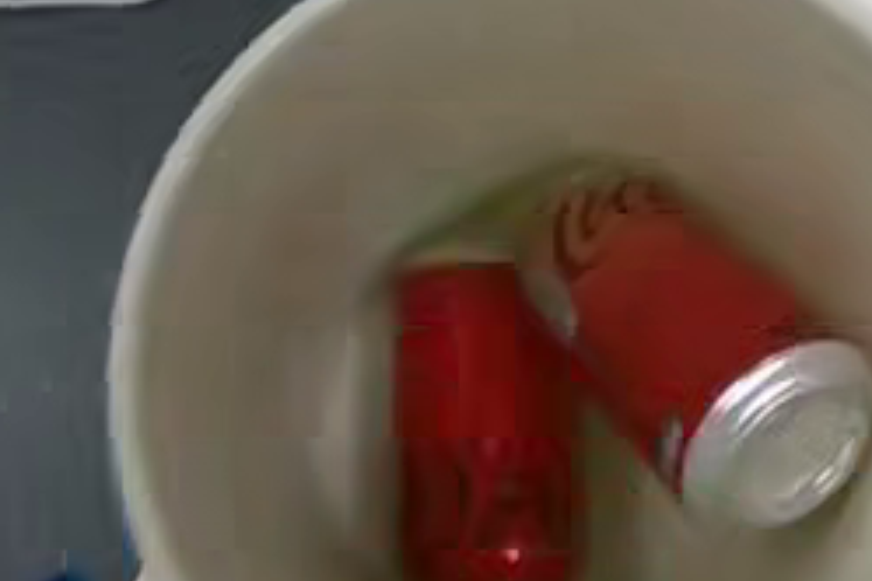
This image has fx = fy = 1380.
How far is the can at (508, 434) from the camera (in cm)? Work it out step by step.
Actual span ≈ 5.7 cm
Edges: (397, 434), (572, 434)
Apparent span = 572 − 397 = 175 px
Depth = focal length × actual span / apparent span = 1380 × 5.7 / 175 = 44.9 cm
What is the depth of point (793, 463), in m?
0.37
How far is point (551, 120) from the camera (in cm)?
42.9
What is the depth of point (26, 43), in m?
1.31
